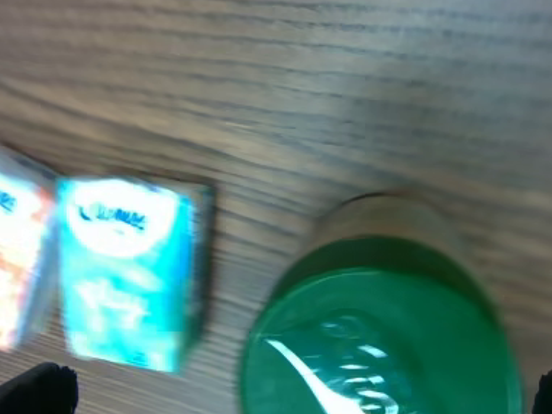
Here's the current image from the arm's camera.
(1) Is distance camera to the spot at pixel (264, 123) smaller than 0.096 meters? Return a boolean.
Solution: false
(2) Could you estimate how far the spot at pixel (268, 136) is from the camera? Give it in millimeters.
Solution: Around 185 millimeters.
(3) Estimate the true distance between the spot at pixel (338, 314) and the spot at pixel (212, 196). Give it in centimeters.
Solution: approx 10.4 centimeters
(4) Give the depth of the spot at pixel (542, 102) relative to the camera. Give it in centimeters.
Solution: I'd say 15.7 centimeters.
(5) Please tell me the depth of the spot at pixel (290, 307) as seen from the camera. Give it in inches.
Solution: It's 4.2 inches away.
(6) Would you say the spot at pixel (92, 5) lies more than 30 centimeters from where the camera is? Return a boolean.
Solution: false
